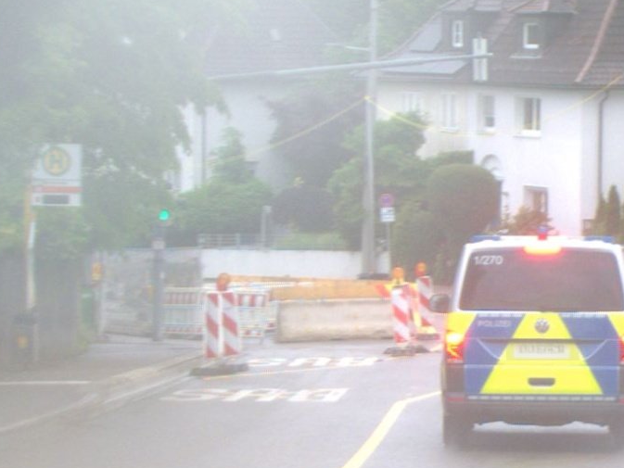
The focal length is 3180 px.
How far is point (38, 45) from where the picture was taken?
111 ft

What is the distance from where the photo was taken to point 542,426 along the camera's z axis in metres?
28.3

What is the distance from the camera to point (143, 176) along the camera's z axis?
52.9 meters

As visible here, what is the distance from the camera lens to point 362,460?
2795 cm

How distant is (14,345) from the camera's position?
4536 cm

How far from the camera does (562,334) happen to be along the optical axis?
2831 centimetres

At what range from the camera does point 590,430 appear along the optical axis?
28306 mm

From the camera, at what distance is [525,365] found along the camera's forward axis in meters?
28.4
